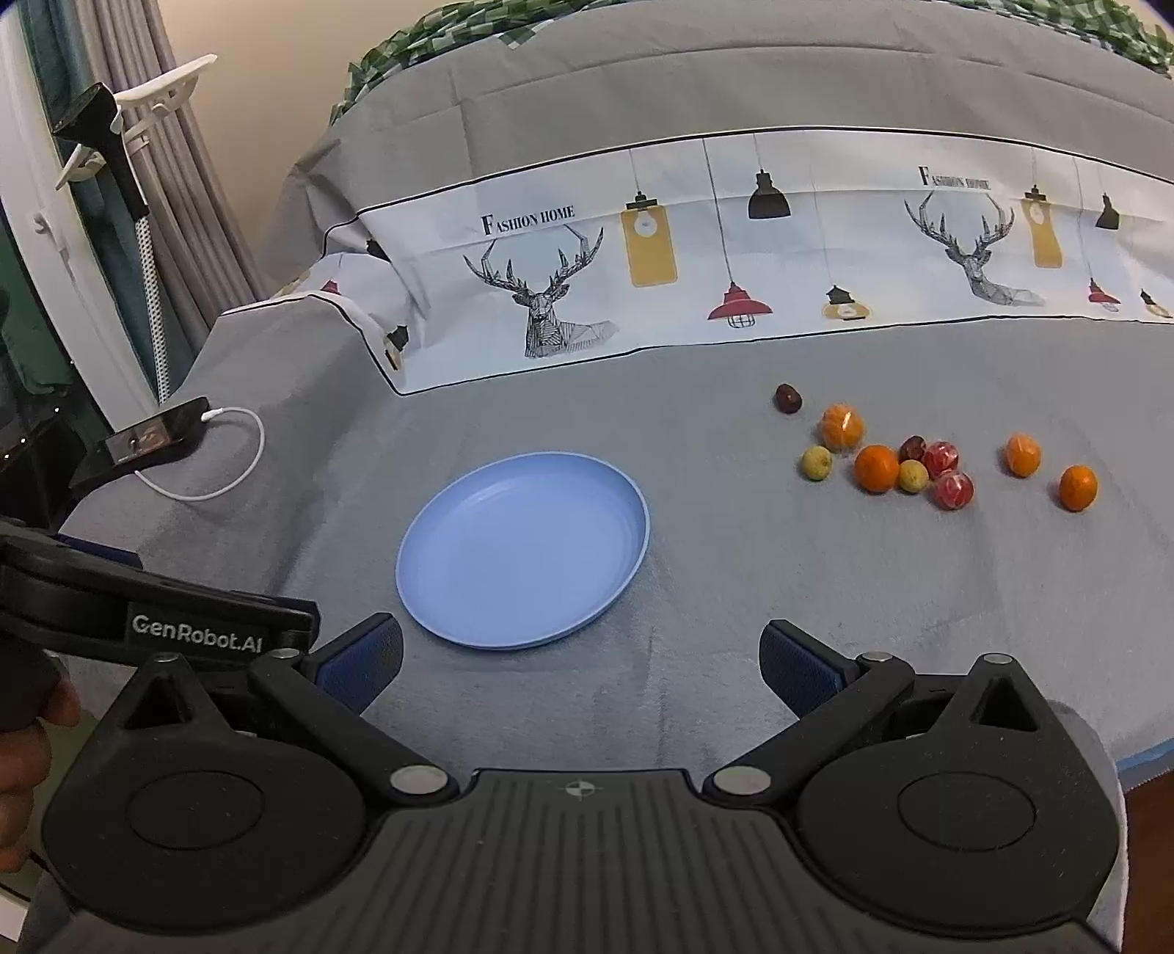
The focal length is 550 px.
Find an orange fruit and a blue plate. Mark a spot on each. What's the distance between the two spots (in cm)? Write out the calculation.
Orange fruit: pixel (874, 468), depth ≈ 38.3 cm
Blue plate: pixel (532, 544), depth ≈ 42.5 cm
Difference in the image plane ≈ 27.1 cm
Depth difference = 42.5 − 38.3 = 4.2 cm
Total distance = √(difference in the image plane² + depth difference²) = √(27.1² + 4.2²) = 27.4 cm
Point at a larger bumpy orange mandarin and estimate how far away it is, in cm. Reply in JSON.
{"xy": [841, 425], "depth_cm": 42.0}
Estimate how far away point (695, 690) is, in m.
0.309
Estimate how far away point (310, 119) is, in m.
0.754
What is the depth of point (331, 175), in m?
0.657
